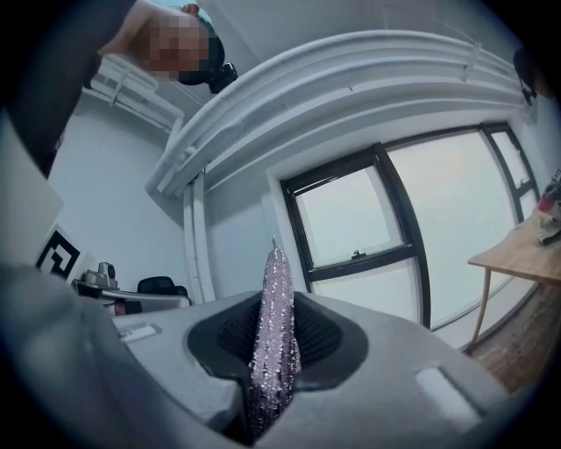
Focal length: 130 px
- the glittery scrubber at <273, 333> camera distance: 6.4 centimetres.
